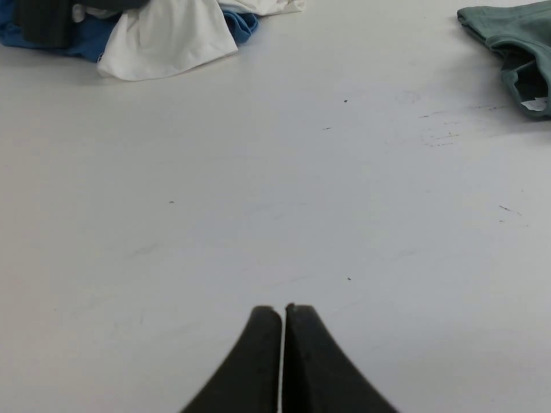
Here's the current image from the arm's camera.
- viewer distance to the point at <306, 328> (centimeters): 10
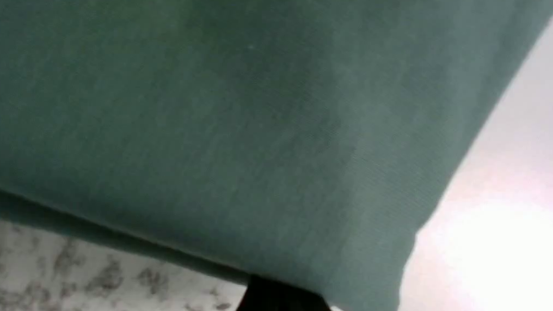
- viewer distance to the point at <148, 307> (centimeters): 12
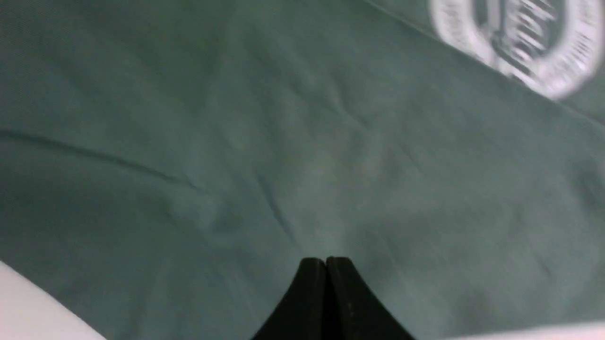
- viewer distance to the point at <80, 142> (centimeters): 18
